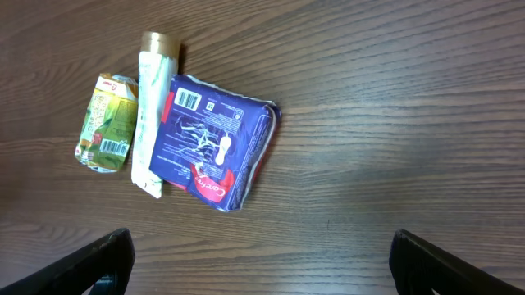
to reach the packet @ 110,120 do the jaws go right? (Y/N) N
If I'm looking through this camera, how far away is the packet @ 110,120 in mm? Its depth is about 362 millimeters.
